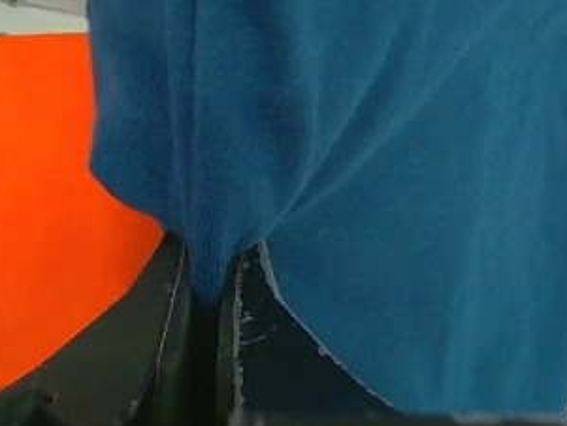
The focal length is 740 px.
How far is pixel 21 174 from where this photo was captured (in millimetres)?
274

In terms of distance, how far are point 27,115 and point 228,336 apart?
212 mm

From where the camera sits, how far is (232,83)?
0.12 m

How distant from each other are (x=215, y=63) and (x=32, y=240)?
172 millimetres

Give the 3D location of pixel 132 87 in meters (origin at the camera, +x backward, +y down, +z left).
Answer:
(-0.130, -0.023, 0.027)

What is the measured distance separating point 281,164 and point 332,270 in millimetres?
42

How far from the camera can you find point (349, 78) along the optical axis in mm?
147

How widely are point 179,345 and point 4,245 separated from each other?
20.1 centimetres

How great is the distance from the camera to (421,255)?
18.6 centimetres

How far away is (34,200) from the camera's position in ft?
0.89

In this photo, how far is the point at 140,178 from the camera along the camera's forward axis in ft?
0.43

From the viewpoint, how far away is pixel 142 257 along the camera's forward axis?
262mm

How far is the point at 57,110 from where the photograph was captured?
0.908 feet

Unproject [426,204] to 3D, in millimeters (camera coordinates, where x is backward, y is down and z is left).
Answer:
(-189, -2, -36)

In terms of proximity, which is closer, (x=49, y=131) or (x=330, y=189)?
(x=330, y=189)

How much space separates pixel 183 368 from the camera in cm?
8.7

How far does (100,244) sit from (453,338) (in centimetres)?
13.2

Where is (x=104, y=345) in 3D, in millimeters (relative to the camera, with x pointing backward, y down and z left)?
(-90, 16, 22)

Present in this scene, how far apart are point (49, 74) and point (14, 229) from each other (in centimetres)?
6.1
